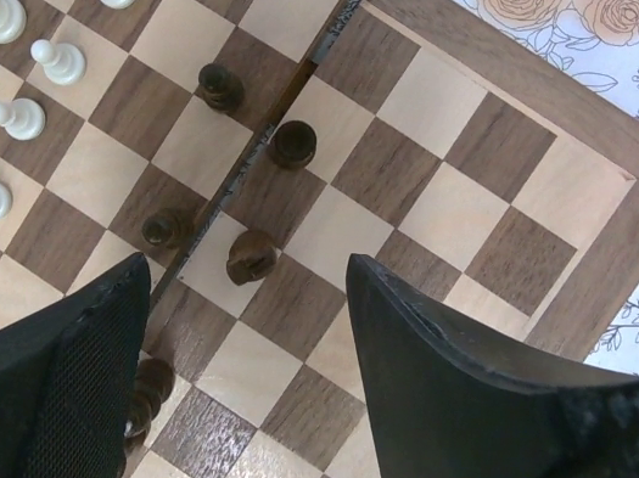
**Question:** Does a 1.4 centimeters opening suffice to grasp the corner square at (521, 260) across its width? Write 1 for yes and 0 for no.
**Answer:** 0

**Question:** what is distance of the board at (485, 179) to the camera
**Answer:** 19.4 centimeters

